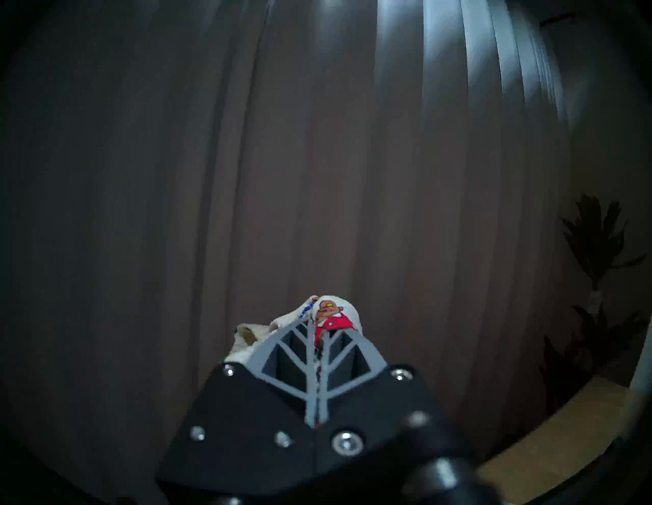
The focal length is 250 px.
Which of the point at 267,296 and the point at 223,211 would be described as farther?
the point at 267,296

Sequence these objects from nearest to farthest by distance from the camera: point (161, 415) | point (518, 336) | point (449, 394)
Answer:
point (161, 415) < point (449, 394) < point (518, 336)

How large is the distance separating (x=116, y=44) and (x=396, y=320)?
128.3cm

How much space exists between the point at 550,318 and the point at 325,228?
4.859ft

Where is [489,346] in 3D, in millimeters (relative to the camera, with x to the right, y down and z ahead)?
(779, 441, 1054)

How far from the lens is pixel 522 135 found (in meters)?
1.031

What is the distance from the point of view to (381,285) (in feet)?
2.866

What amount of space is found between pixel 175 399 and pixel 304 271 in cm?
54.0

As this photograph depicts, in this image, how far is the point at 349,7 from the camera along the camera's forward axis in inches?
29.51

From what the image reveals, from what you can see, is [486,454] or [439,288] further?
[486,454]

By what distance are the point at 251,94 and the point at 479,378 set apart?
1.471 metres

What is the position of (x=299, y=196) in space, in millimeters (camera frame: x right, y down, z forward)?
(-66, -167, 748)

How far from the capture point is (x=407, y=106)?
2.824 ft

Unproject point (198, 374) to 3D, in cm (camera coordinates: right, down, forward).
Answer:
(-34.8, 35.1, 65.9)

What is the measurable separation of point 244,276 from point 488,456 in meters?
1.803

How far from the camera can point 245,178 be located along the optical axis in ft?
2.197

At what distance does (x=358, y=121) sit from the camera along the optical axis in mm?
785

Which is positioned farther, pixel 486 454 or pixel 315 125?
pixel 486 454

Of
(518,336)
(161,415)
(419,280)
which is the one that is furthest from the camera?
(518,336)

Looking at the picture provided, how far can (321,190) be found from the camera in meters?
0.767

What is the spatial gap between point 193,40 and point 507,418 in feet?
7.353

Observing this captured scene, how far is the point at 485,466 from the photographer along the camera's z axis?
0.373m

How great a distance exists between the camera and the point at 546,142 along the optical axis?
1.108 meters
